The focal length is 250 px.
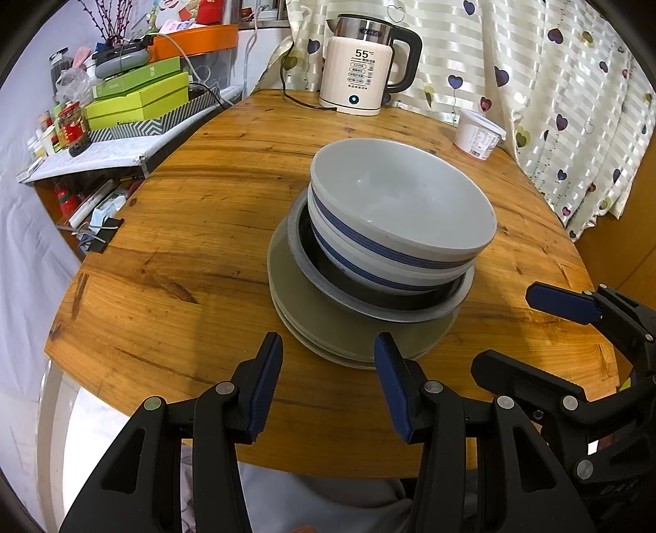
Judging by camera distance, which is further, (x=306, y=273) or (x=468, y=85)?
(x=468, y=85)

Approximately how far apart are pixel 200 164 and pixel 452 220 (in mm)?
318

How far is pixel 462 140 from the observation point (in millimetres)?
435

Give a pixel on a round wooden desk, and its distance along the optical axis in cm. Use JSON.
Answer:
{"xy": [197, 230], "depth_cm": 22.4}

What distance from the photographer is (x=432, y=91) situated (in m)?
0.545

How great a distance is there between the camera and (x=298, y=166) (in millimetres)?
305

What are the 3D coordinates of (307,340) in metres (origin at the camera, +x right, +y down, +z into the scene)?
(-0.012, 0.042, 0.158)

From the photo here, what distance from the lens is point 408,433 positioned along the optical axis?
64mm

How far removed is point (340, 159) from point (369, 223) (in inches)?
2.68

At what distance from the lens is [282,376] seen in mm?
159

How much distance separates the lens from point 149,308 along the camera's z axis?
171mm

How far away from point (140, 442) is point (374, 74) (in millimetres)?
603

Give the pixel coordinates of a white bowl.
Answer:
(404, 205)

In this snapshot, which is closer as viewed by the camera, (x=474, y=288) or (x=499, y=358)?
(x=499, y=358)

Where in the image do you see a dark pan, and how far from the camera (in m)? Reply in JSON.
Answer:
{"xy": [381, 295], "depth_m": 0.131}

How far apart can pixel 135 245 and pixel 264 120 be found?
332 millimetres

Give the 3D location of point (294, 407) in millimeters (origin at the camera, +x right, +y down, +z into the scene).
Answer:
(-21, 87, 147)

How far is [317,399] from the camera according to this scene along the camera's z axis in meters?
0.152

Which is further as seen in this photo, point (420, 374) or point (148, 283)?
point (148, 283)

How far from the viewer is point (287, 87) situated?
0.593 metres
